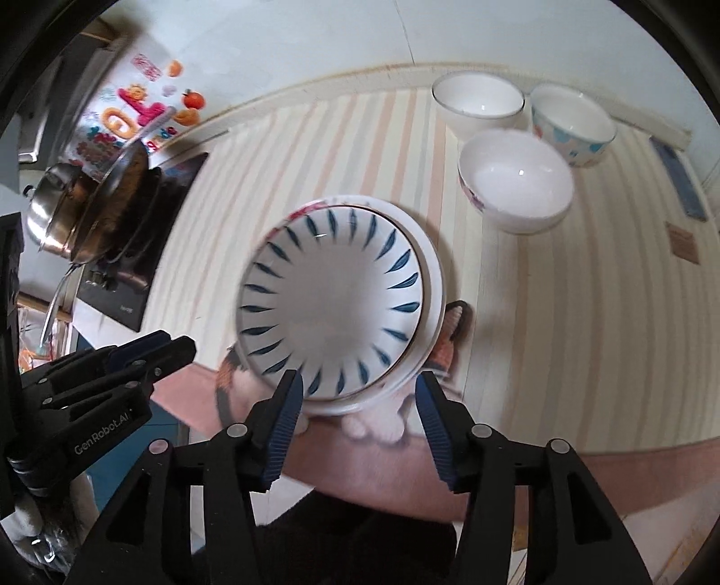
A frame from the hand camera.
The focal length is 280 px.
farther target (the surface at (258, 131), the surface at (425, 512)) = The surface at (258, 131)
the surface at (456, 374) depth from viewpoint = 226 millimetres
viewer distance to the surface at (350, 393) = 208 millimetres
